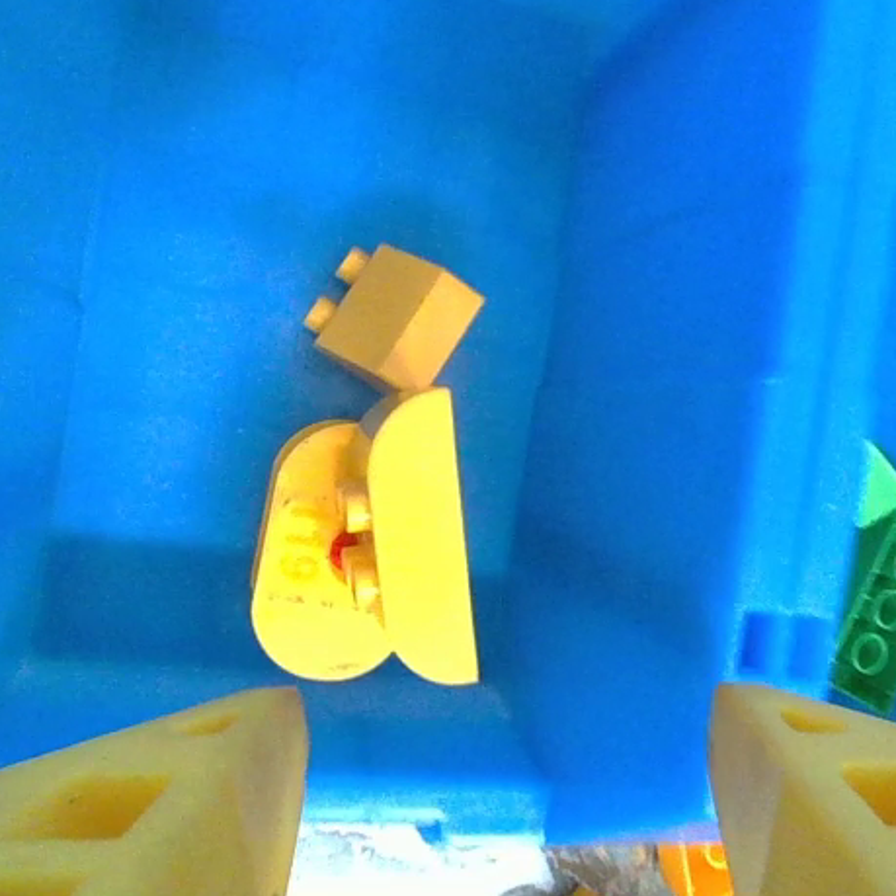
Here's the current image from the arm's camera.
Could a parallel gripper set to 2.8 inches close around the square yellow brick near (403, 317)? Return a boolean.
true
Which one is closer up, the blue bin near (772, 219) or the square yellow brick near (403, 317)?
the blue bin
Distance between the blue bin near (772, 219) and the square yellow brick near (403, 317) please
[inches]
3.6 inches
